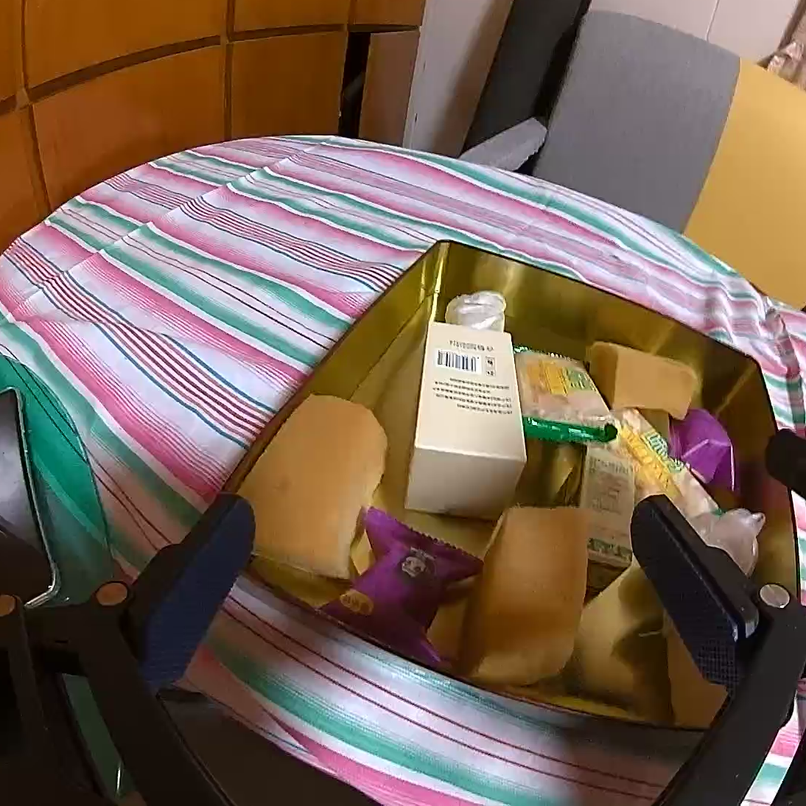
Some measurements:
1. With respect to the picture, does the gold box at pixel (552, 312) head down or up to reach the small white box at pixel (471, 445)?
down
2. Is the small white box at pixel (471, 445) too wide to go between the gripper's fingers at their full opening of 3 cm? (Y/N)
Y
3. Which way does the gold box at pixel (552, 312) need to move relative to the camera to reach the small white box at pixel (471, 445), farther or closer?
closer
